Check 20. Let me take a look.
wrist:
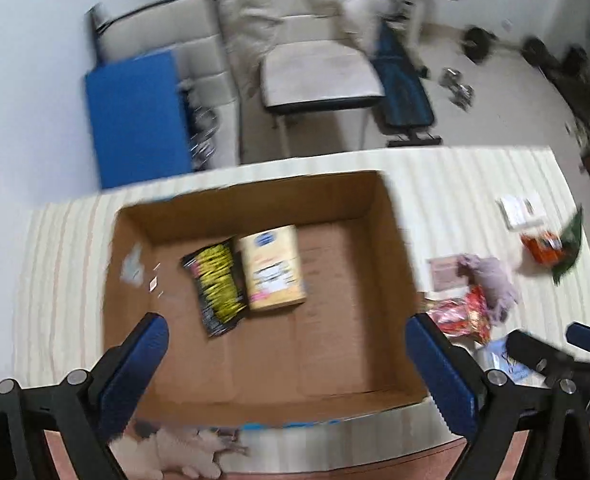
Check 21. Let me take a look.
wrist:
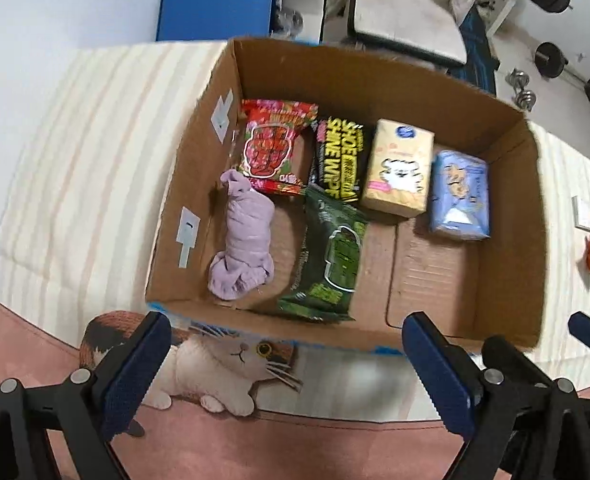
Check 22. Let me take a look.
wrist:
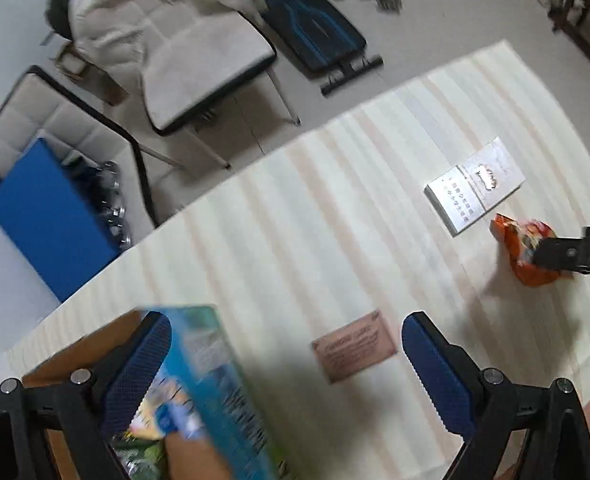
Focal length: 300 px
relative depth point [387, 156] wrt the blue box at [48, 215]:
-35.2 centimetres
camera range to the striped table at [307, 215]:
28.9 centimetres
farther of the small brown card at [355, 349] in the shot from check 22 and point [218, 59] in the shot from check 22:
point [218, 59] in the shot from check 22
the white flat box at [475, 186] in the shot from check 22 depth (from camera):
24.7 centimetres
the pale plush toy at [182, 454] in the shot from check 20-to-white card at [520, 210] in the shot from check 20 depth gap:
10.1 centimetres
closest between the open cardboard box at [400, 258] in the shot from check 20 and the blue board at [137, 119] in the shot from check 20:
the open cardboard box
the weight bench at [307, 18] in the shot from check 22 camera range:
101.2 centimetres
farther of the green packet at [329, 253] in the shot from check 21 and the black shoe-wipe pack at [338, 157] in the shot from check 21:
the black shoe-wipe pack
